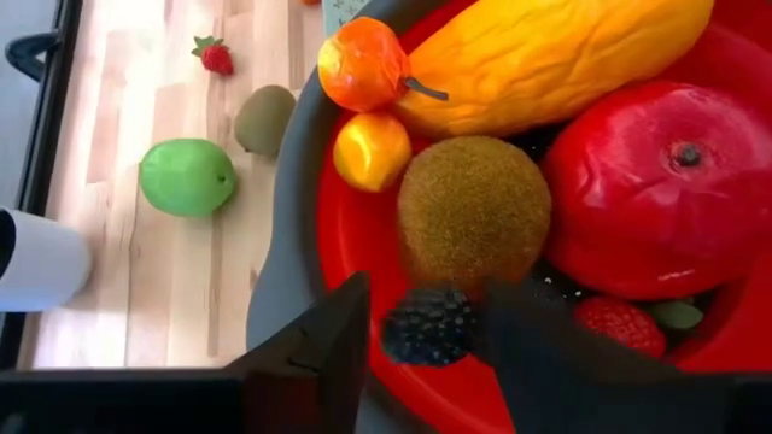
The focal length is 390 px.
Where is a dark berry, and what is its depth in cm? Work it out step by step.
Location: (428, 324)
Endpoints: (381, 326), (477, 326)
Apparent size = 477 - 381 = 96 px
Real size ≈ 2.5 cm
Depth = focal length * real size / apparent size = 390 * 2.5 / 96 = 10.2 cm
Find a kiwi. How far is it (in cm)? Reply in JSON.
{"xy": [473, 216], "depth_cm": 12.4}
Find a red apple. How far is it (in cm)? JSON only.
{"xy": [658, 182], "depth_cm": 11.6}
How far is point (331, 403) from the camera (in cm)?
6.4
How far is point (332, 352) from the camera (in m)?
0.064
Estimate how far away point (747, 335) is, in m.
0.127
